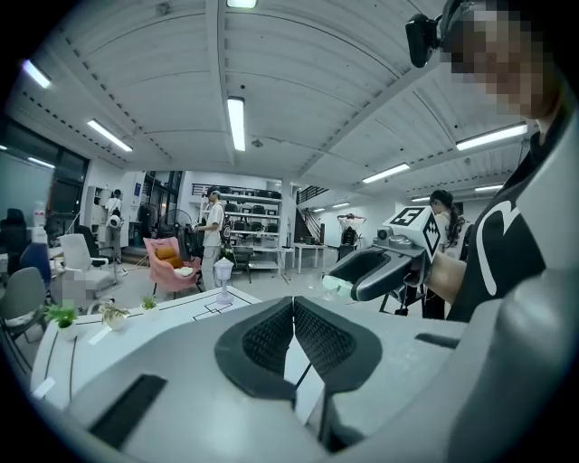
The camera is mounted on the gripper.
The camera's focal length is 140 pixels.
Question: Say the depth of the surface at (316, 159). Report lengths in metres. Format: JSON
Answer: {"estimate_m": 2.956}

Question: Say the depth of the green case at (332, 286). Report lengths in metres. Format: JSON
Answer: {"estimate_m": 0.176}

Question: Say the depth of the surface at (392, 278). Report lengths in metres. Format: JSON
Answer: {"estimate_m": 0.150}

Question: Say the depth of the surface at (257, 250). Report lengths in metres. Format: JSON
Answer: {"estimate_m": 3.350}

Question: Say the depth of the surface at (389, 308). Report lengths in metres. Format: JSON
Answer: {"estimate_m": 1.730}

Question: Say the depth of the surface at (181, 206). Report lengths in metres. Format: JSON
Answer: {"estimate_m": 4.311}

